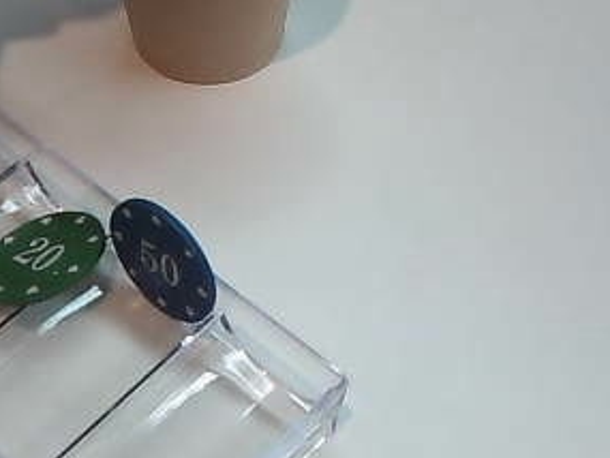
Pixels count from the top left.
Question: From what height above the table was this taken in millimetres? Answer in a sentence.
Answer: The camera is at 238 millimetres.

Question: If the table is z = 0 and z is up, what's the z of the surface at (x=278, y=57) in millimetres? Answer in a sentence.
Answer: Its height is 0 millimetres.

